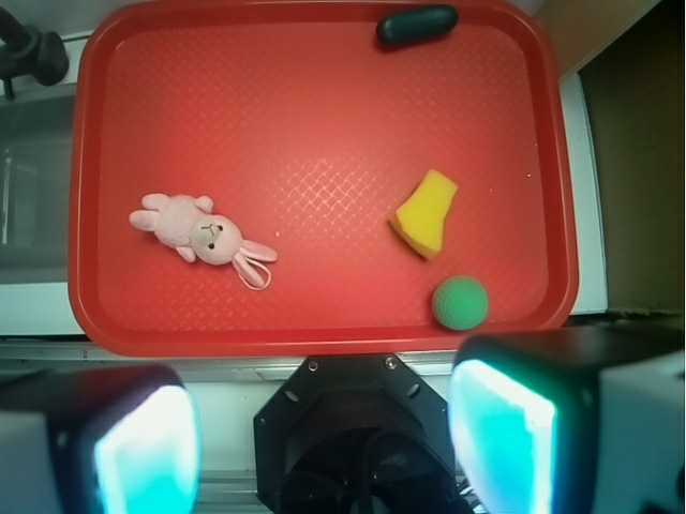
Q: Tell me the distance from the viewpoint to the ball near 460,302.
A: 0.262 metres
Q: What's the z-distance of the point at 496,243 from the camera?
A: 0.292 metres
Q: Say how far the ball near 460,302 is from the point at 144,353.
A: 0.246 metres
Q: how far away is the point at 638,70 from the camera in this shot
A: 0.249 metres
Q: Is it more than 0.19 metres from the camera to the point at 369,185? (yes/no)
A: Yes
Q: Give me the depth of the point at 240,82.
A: 0.297 metres
